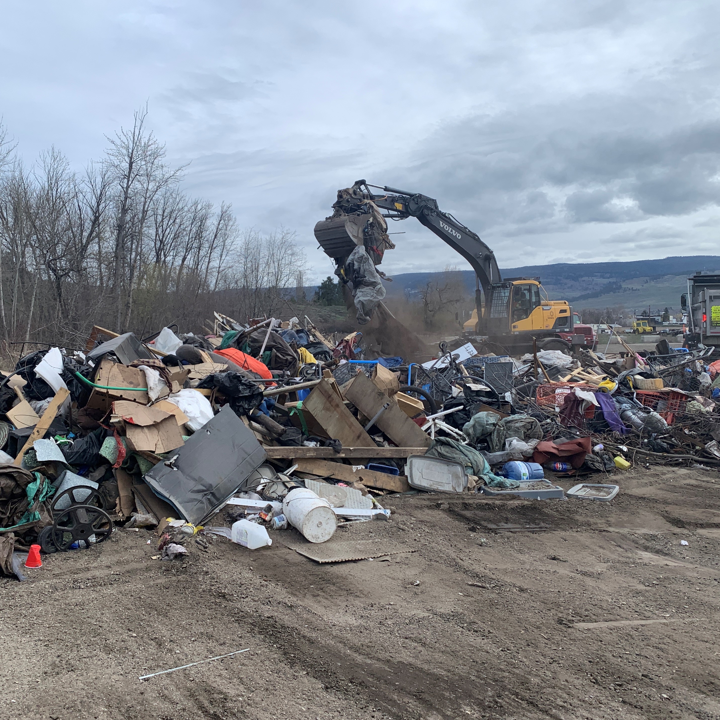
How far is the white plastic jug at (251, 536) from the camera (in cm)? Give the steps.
Opposite edges: (231, 527), (271, 542)
Actual size: about 36.4 cm
Apparent size = sqrt((271 - 231)^2 + (542 - 527)^2) = 43 px
Focal length: about 610 px
Depth = focal length * actual size / apparent size = 610 * 36.4 / 43 = 516.4 cm
